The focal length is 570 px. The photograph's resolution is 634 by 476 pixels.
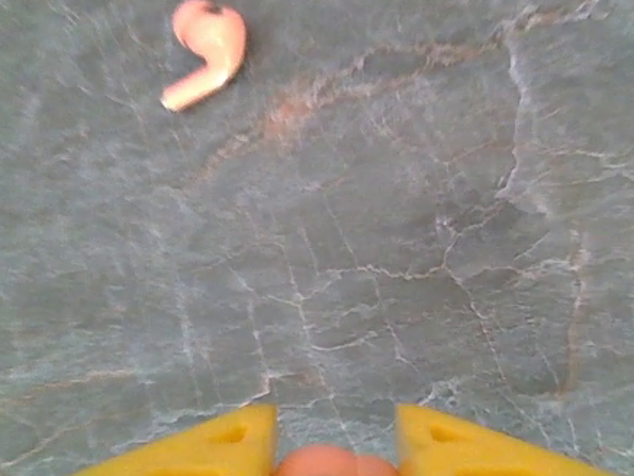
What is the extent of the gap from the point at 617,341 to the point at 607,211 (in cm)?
3.2

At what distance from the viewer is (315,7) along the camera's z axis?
15.3cm

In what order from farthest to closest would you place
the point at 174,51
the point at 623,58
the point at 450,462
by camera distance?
the point at 174,51, the point at 623,58, the point at 450,462

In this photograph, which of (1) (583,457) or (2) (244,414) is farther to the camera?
(1) (583,457)

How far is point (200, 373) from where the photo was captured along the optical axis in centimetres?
16.5

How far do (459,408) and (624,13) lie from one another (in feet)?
0.35

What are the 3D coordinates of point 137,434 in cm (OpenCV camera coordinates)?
(-5.3, 5.8, 17.0)

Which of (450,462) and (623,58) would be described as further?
(623,58)

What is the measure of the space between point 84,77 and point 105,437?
10.8cm

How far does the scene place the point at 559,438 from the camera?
0.14 metres

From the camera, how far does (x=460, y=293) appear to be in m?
0.15

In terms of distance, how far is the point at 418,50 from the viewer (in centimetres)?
14.6

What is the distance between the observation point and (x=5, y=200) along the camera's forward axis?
180mm

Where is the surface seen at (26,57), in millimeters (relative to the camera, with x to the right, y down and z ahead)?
(-90, -56, 176)

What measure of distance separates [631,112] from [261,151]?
95 millimetres

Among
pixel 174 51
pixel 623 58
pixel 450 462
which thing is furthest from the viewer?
pixel 174 51

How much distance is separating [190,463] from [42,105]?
0.14 m

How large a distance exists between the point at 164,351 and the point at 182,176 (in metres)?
0.05

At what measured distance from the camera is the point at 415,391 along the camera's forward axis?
0.490 ft

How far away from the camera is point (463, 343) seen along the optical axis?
0.15 metres

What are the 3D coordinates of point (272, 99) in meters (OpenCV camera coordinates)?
(-0.012, -0.038, 0.157)

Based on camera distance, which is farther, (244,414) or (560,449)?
(560,449)

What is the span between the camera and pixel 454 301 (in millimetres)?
146
